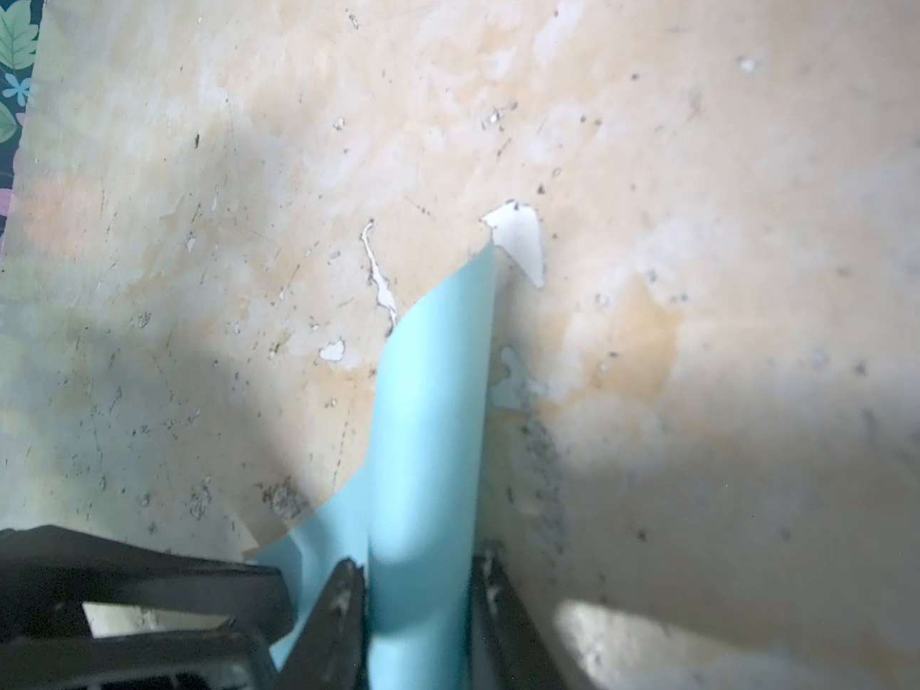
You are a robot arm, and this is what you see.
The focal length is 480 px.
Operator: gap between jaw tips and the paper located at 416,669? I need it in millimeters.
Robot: 20 mm
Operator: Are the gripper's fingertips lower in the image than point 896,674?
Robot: no
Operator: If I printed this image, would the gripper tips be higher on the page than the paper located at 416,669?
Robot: yes
